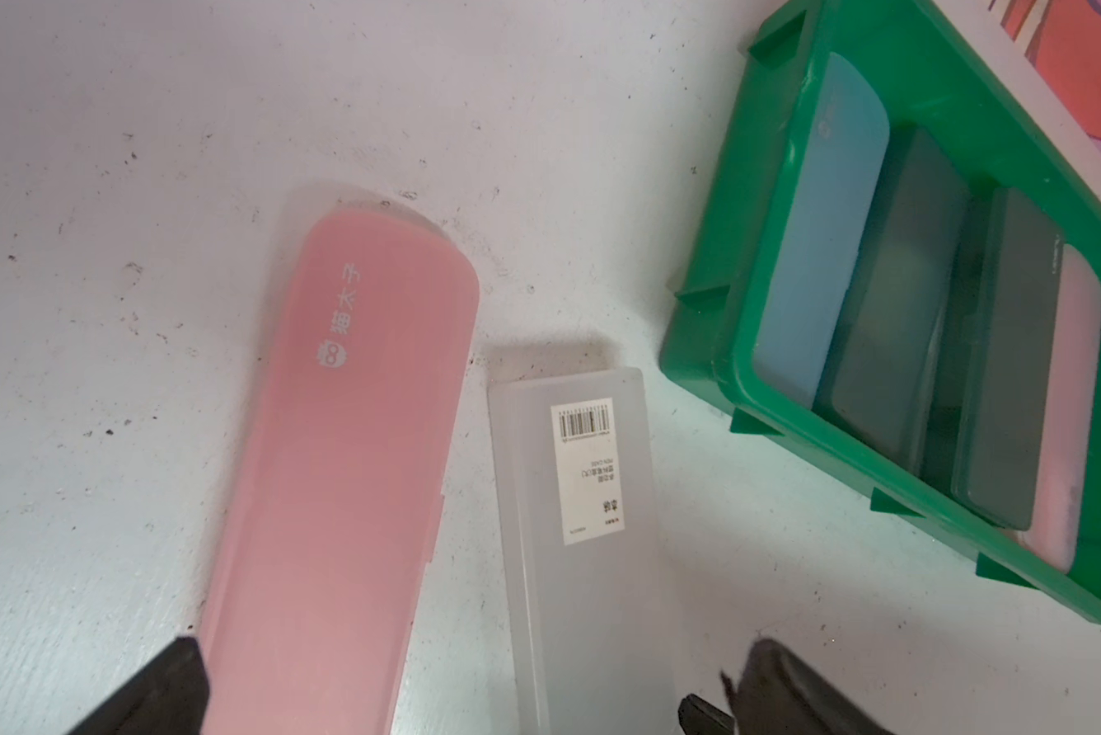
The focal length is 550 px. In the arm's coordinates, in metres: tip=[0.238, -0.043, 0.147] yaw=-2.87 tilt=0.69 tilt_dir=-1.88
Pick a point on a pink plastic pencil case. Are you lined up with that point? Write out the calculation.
Pink plastic pencil case: at (327, 546)
Where the gripper would land if lowered vertically: (338, 537)
Error right in the image ~ -0.004 m
Error up in the image ~ -0.002 m
Image right, in the arm's axes = (cos(yaw), sin(yaw)) = (cos(-2.87), sin(-2.87)) = (-0.963, -0.268)
Image up, in the arm's axes = (-sin(yaw), cos(yaw)) = (0.268, -0.963)
Move = error right * image right + error up * image up = -0.004 * (-0.963, -0.268) + (-0.002) * (0.268, -0.963) = (0.003, 0.003) m
New position = tip + move = (0.238, -0.043) + (0.003, 0.003) = (0.241, -0.040) m
Distance to move = sqrt(0.003**2 + 0.003**2) = 0.004 m
Lined up (within 0.02 m)? 0.004 < 0.02, so yes
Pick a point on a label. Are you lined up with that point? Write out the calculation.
Label: at (585, 422)
Where the gripper would land if lowered vertically: (338, 537)
Error right in the image ~ 0.118 m
Error up in the image ~ 0.038 m
Image right, in the arm's axes = (cos(yaw), sin(yaw)) = (cos(-2.87), sin(-2.87)) = (-0.963, -0.268)
Image up, in the arm's axes = (-sin(yaw), cos(yaw)) = (0.268, -0.963)
Move = error right * image right + error up * image up = 0.118 * (-0.963, -0.268) + 0.038 * (0.268, -0.963) = (-0.103, -0.068) m
New position = tip + move = (0.238, -0.043) + (-0.103, -0.068) = (0.135, -0.111) m
Distance to move = sqrt((-0.103)**2 + (-0.068)**2) = 0.123 m
Lined up (within 0.02 m)? 0.123 >= 0.02, so no
